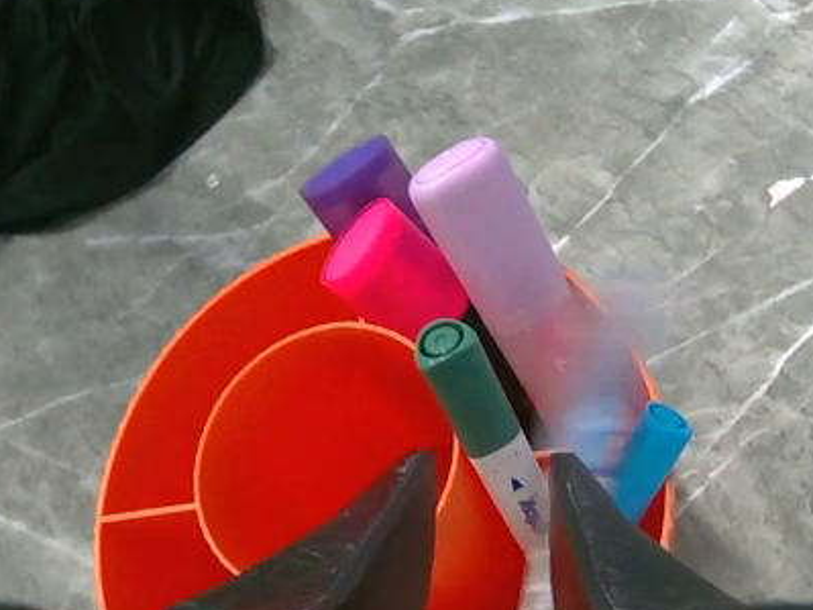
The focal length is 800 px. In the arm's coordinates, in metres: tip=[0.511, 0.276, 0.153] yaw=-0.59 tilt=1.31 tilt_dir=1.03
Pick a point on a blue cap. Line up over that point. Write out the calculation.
Blue cap: at (657, 443)
Where the gripper would land: (511, 503)
Gap right in the picture ≈ 0.030 m
Gap up in the picture ≈ 0.014 m
Picture right, in the arm's axes = (cos(yaw), sin(yaw)) = (cos(-0.59), sin(-0.59)) = (0.831, -0.556)
Picture up, in the arm's axes = (-sin(yaw), cos(yaw)) = (0.556, 0.831)
Move = gap right · picture right + gap up · picture up = 0.030 · (0.831, -0.556) + 0.014 · (0.556, 0.831) = (0.033, -0.005) m
Target = tip + move = (0.511, 0.276) + (0.033, -0.005) = (0.544, 0.271) m
Length of the move = √(0.033² + (-0.005)²) = 0.033 m
Lined up before the move (within 0.02 m)? 0.033 ≥ 0.02, so no
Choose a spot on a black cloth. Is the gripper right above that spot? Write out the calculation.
Black cloth: at (49, 39)
Where the gripper would land: (511, 503)
Gap right in the picture ≈ -0.245 m
Gap up in the picture ≈ 0.260 m
Picture right, in the arm's axes = (cos(yaw), sin(yaw)) = (cos(-0.59), sin(-0.59)) = (0.831, -0.556)
Picture up, in the arm's axes = (-sin(yaw), cos(yaw)) = (0.556, 0.831)
Move = gap right · picture right + gap up · picture up = -0.245 · (0.831, -0.556) + 0.260 · (0.556, 0.831) = (-0.059, 0.352) m
Target = tip + move = (0.511, 0.276) + (-0.059, 0.352) = (0.452, 0.628) m
Length of the move = √((-0.059)² + 0.352²) = 0.357 m
Lined up (within 0.02 m)? 0.357 ≥ 0.02, so no
